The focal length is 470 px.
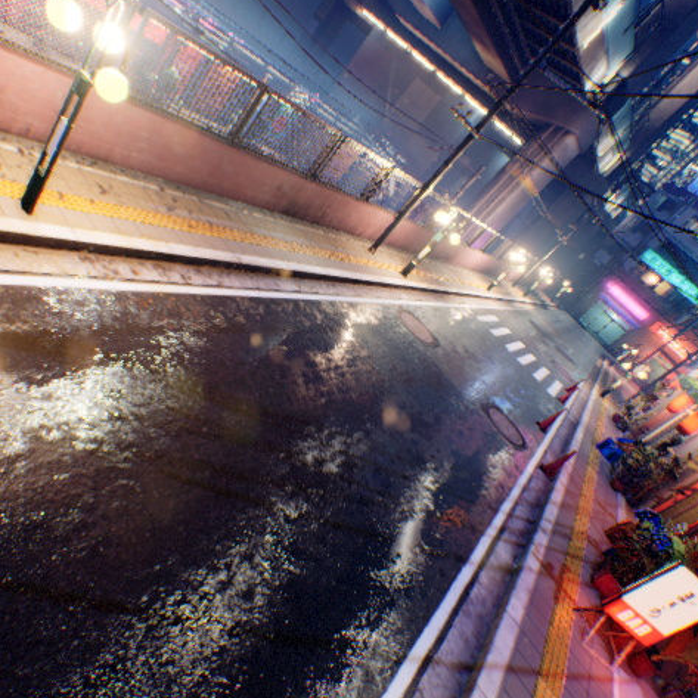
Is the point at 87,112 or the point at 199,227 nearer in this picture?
the point at 87,112

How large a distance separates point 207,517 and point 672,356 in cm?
5643

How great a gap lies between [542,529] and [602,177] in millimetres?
34157

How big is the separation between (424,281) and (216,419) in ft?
39.1

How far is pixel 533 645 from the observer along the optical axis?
588 centimetres

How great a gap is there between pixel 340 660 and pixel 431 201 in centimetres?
4200

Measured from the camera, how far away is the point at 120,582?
11.2ft

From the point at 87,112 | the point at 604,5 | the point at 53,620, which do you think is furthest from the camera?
the point at 604,5

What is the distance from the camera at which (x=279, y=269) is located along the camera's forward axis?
872 cm

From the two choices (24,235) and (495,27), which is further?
(495,27)

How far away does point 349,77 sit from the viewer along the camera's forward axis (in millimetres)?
40033

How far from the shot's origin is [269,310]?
7.74 metres

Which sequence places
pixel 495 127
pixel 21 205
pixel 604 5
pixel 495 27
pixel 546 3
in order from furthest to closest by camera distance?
pixel 495 127
pixel 495 27
pixel 546 3
pixel 604 5
pixel 21 205

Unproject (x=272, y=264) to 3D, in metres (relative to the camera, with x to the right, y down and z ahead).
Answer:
(-1.42, -1.55, 8.57)

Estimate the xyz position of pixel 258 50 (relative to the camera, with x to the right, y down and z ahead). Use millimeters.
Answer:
(-4982, -16416, 25240)

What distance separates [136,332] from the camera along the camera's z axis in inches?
208

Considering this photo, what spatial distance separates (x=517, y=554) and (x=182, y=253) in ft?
22.5

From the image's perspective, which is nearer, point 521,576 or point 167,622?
point 167,622

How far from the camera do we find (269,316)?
7.61 meters

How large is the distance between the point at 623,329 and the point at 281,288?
173ft

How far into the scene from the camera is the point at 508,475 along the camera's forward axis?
960cm

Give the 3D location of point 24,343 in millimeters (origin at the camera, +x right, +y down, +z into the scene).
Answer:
(-2976, -58, 4203)

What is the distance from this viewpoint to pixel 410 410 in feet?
28.5
